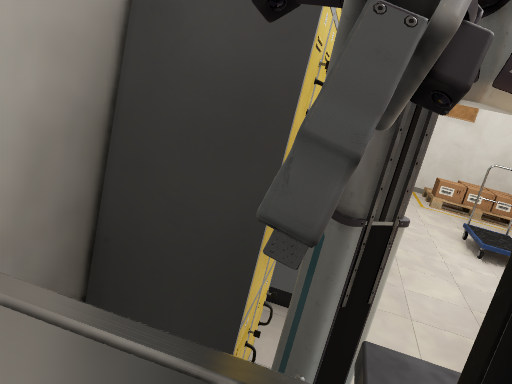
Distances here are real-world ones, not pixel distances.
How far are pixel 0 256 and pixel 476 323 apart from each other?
2.760m

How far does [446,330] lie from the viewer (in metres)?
2.558

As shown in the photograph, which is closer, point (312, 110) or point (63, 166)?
point (312, 110)

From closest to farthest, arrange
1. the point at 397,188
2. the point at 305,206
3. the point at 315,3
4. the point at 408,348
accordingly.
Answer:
the point at 305,206, the point at 315,3, the point at 397,188, the point at 408,348

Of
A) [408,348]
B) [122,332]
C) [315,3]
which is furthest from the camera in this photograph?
[408,348]

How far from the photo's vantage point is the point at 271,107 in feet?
3.355

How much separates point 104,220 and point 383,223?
2.391 ft

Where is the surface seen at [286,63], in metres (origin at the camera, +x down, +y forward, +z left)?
(-0.293, 0.995, -0.070)

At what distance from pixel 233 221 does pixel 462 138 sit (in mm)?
6485

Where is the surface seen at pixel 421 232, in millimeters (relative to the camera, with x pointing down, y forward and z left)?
(427, 4606, -1746)

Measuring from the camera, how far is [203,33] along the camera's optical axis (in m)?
1.024

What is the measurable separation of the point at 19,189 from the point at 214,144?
435mm

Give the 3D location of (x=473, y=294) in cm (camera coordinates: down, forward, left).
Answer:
(75.7, 322.4, -160.6)

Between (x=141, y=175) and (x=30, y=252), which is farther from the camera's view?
(x=141, y=175)

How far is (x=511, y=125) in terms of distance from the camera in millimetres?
6482

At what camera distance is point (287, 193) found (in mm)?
145

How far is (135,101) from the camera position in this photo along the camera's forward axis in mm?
1095

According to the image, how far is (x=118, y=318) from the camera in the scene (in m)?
0.492

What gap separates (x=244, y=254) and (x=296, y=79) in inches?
17.64

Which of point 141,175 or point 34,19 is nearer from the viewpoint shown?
point 34,19

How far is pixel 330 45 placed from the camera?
4.539ft

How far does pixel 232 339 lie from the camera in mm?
1168

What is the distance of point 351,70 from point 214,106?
36.38 inches
